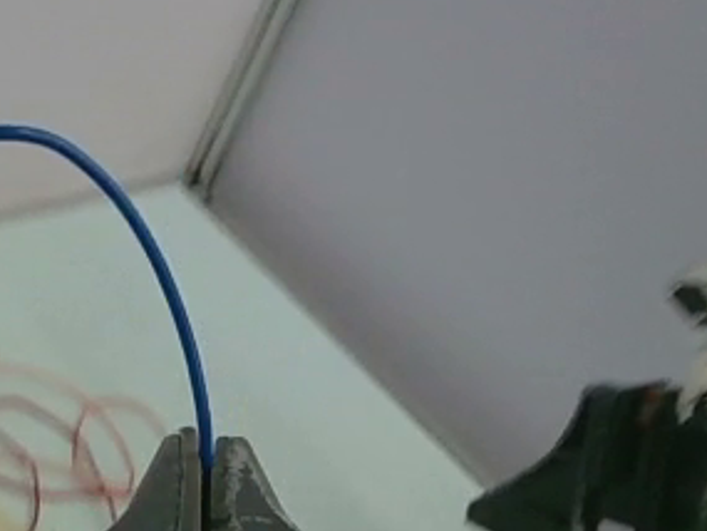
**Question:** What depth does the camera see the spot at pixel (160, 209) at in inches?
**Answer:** Around 40.3 inches.

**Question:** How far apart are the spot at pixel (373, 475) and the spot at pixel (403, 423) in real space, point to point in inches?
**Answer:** Looks like 3.6 inches.

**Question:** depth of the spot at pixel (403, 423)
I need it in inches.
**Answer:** Roughly 37.3 inches from the viewpoint.

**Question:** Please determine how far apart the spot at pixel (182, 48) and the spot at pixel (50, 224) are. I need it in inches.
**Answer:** About 8.6 inches, straight-line.

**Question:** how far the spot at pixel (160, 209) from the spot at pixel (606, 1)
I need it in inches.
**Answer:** Close to 18.6 inches.

